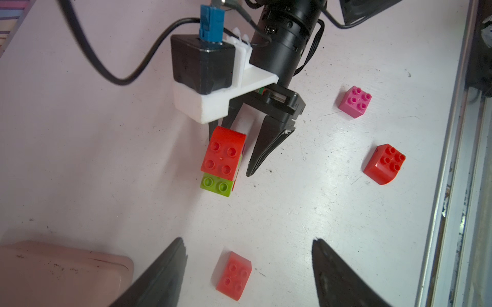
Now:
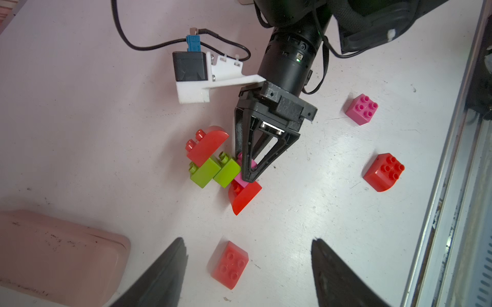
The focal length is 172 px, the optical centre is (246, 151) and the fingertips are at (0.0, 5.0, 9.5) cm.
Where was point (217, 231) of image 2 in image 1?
[218, 243]
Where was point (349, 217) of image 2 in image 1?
[352, 214]
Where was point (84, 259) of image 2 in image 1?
[88, 285]
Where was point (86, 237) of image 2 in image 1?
[89, 263]
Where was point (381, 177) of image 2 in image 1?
[382, 169]
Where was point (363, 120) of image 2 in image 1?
[358, 113]
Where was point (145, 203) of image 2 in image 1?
[144, 221]
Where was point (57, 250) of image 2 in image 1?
[60, 278]
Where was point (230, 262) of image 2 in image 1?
[233, 274]
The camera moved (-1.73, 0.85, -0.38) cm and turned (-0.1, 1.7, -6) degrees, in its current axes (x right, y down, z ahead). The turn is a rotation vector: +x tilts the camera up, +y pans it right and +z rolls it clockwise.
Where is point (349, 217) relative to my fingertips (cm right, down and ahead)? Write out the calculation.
In image 1: (352, 214)
Lens distortion: small, but non-square pixels can throw off triangulation
Estimated depth ≈ 26.0 cm
Right of the camera ≈ 15.6 cm
Down from the camera ≈ 9.3 cm
Offset = (right, down, depth) - fingertips = (15.6, 9.3, 26.0) - (0.0, 5.0, 9.5) = (15.6, 4.3, 16.5) cm
Between the fingers? no
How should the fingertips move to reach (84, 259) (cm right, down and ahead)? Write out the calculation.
In image 1: (88, 285)
Lens distortion: small
Corrected for the turn = (88, 285) rotated by (0.1, -1.7, 6) degrees = (65, 270)
Disparity in x = 65 - 84 = -19 px
Pixels from centre = 65 - 246 = -181 px
Depth = (focal length * move right - pixels from centre * move ahead) / disparity = (172 * (-1.73) - (-181) * (-0.38)) / (-19) = (-297.56 - 68.78) / (-19) = -366.34 / (-19) = 19.3 cm
Right of the camera ≈ -18.2 cm
Down from the camera ≈ 11.4 cm
Offset = (right, down, depth) - fingertips = (-18.2, 11.4, 19.3) - (0.0, 5.0, 9.5) = (-18.2, 6.4, 9.8) cm
Between the fingers? no
